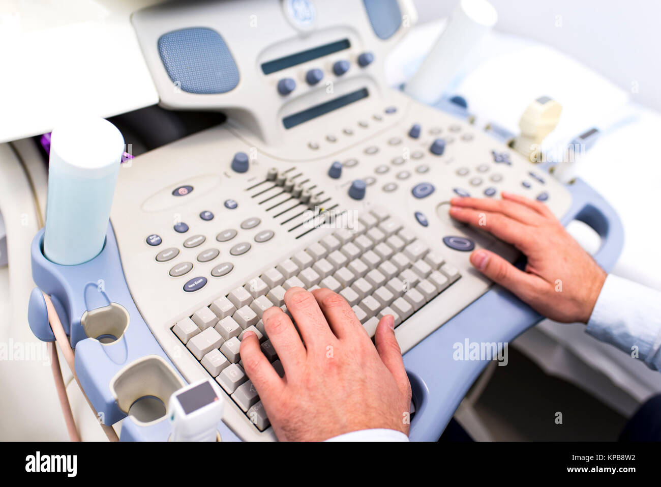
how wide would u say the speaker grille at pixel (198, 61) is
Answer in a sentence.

The speaker grille at pixel (198, 61) has a width of 0.099 m.

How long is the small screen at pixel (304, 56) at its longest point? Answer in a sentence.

The maximum extent of the small screen at pixel (304, 56) is roughly 0.113 m.

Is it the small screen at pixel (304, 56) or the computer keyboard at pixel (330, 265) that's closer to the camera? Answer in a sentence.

Comparing the small screen at pixel (304, 56) with the computer keyboard at pixel (330, 265), the nearer to the camera is the computer keyboard.

